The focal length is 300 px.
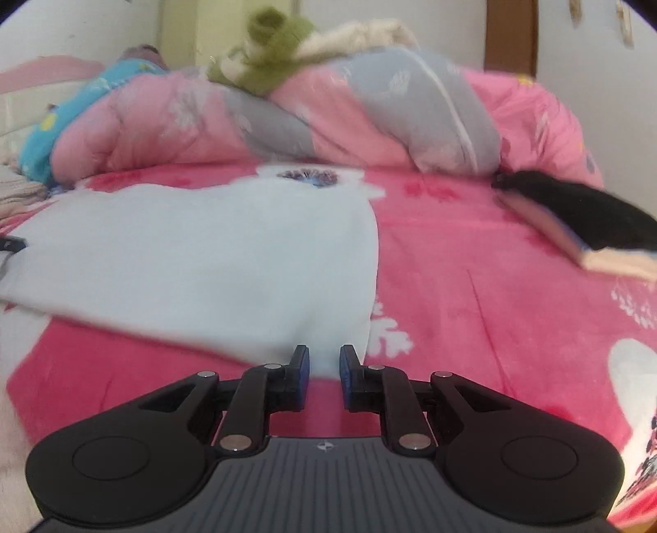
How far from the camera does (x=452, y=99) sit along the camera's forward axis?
0.474m

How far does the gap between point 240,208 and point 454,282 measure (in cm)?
22.8

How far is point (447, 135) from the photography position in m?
0.509

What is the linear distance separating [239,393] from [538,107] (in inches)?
29.43

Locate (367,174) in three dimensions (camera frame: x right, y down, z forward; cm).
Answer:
(7.8, -19.7, 54.2)

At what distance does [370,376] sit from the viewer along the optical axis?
96 mm

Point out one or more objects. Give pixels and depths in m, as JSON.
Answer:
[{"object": "black folded garment", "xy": [583, 213], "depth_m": 0.289}]

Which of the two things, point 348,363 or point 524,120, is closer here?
point 348,363

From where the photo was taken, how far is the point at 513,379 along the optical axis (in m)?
0.153

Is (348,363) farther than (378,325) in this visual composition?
No

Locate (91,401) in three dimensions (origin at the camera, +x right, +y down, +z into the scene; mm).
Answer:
(-131, 68, 125)

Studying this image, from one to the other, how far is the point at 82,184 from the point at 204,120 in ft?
1.161

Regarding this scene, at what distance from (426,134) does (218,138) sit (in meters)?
0.395

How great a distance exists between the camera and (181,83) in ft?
1.731

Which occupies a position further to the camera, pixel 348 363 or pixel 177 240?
pixel 177 240

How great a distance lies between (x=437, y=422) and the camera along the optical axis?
0.249 feet

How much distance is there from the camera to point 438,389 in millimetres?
80

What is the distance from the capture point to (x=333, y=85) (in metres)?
0.469
